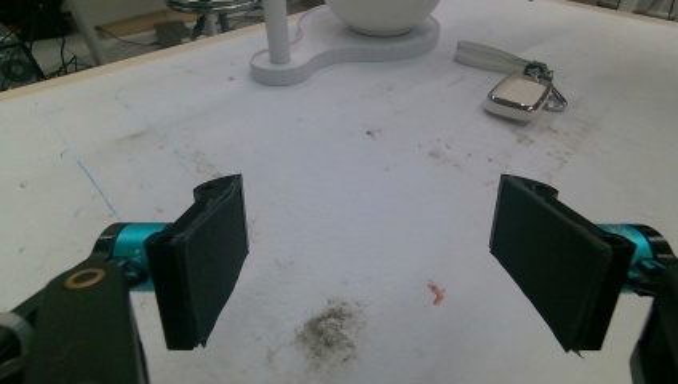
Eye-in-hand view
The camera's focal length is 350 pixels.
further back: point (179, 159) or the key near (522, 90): The key near (522, 90)
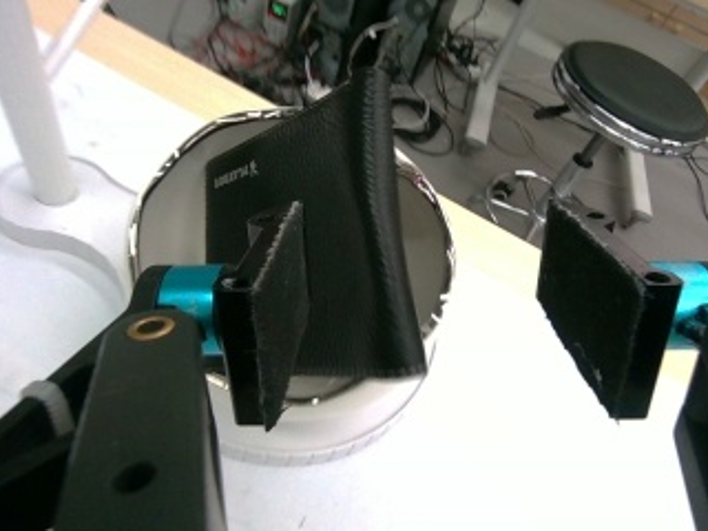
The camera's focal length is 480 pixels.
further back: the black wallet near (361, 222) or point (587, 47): Point (587, 47)
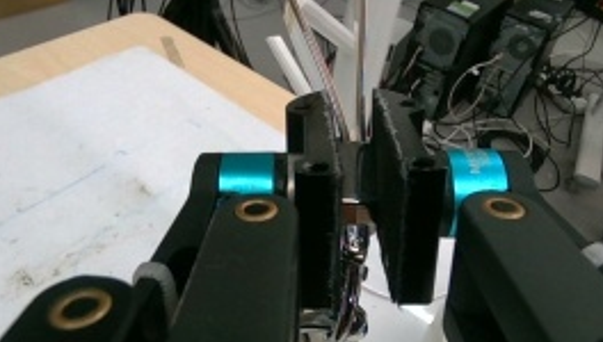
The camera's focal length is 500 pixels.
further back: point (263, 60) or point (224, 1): Point (224, 1)
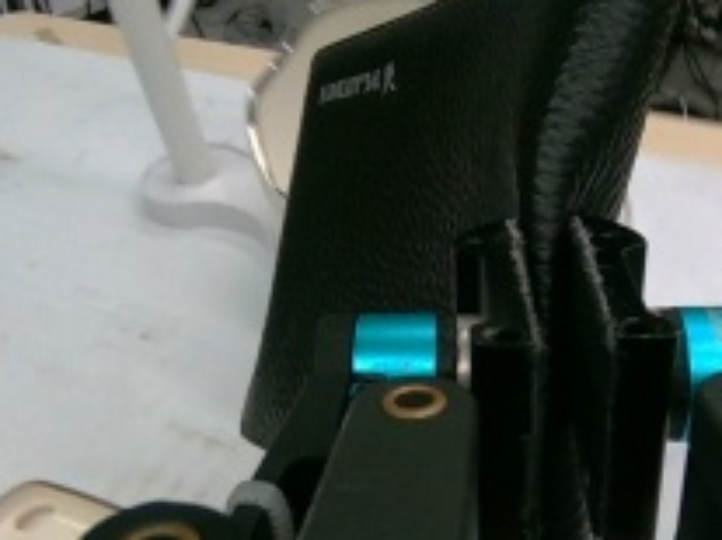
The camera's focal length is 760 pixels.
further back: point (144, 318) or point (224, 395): Point (144, 318)
